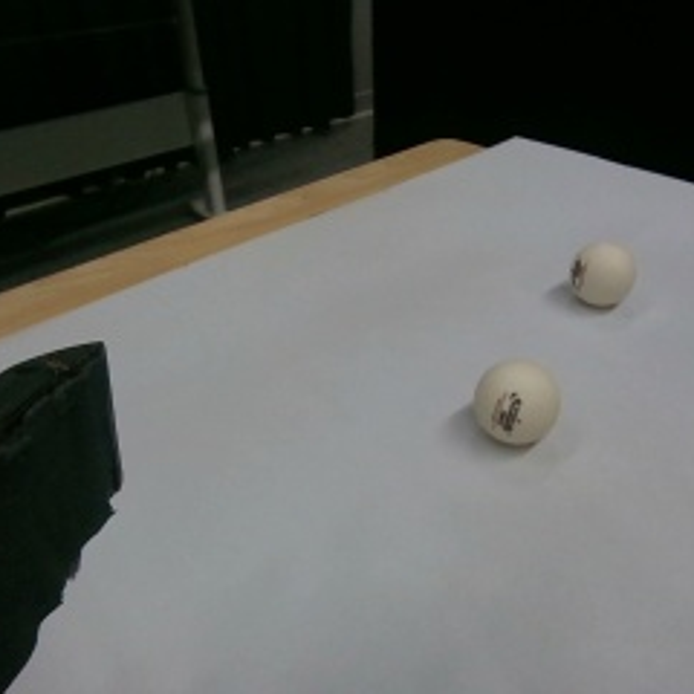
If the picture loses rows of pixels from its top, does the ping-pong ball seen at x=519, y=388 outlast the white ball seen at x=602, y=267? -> Yes
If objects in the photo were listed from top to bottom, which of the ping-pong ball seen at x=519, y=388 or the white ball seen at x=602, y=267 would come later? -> The ping-pong ball
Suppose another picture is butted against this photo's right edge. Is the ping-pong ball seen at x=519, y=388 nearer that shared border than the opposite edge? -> Yes
